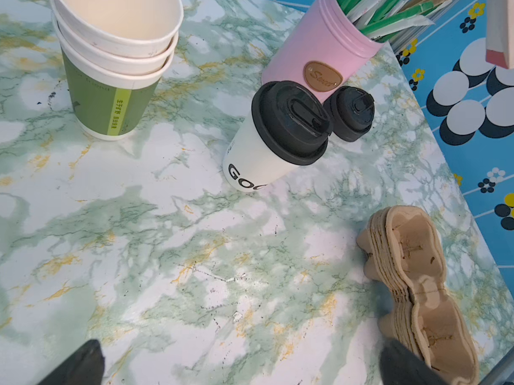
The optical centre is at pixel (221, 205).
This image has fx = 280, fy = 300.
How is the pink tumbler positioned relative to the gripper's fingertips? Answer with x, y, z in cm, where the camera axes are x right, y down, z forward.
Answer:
[11.3, -22.0, 26.2]
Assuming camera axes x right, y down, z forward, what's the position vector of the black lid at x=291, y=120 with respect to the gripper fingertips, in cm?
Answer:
[5.3, -11.6, 17.3]
